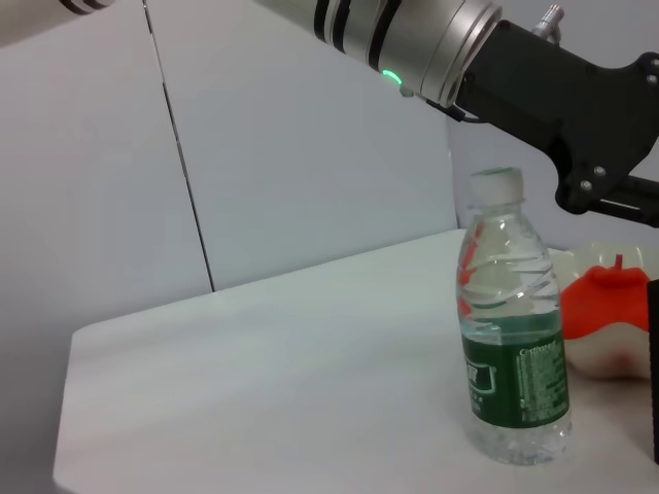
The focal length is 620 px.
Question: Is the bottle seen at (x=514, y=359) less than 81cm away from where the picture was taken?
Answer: yes

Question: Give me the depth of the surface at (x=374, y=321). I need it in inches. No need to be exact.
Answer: 27in

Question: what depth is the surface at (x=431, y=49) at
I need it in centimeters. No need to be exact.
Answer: 33cm

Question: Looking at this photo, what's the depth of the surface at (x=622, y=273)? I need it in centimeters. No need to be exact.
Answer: 48cm

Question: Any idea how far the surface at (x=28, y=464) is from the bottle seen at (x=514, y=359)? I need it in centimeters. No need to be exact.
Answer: 76cm

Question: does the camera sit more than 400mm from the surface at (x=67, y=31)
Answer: yes

